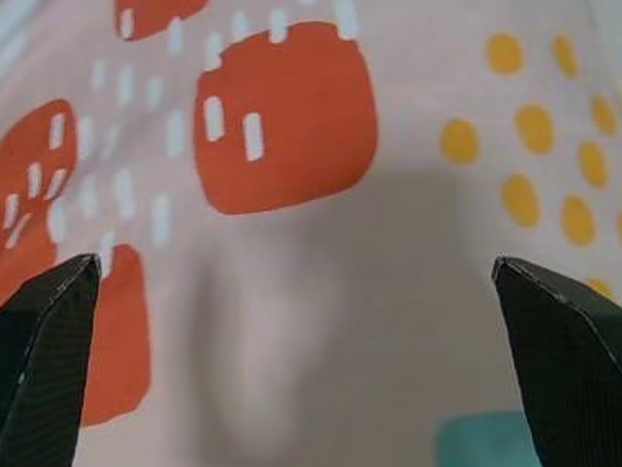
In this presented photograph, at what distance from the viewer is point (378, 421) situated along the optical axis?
170mm

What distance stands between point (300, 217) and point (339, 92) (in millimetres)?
42

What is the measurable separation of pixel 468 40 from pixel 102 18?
0.154 meters

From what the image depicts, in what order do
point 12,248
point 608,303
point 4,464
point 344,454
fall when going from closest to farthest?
1. point 4,464
2. point 608,303
3. point 344,454
4. point 12,248

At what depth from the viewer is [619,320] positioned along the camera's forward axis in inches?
3.56

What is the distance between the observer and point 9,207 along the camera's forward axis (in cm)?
25.6

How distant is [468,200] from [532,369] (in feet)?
0.286

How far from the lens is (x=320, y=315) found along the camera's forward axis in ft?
0.599

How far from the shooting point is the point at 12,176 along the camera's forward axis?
0.262m

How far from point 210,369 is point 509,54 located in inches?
5.11

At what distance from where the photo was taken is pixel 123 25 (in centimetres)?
26.0

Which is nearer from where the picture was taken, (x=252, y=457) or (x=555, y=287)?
(x=555, y=287)

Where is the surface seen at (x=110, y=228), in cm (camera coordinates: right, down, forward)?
(-6.8, -0.2, 21.7)

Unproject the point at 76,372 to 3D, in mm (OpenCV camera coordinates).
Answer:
(-34, 20, 95)

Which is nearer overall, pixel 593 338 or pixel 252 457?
pixel 593 338

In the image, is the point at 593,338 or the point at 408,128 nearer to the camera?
the point at 593,338

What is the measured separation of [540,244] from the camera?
18.2cm

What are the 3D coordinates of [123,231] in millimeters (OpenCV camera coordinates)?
(-62, -1, 214)

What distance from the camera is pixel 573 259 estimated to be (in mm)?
184

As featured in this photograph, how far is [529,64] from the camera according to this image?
20.6 centimetres

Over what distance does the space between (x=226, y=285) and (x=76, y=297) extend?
0.314 ft

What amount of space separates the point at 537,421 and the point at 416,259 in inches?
3.28

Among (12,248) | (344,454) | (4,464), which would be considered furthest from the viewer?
(12,248)
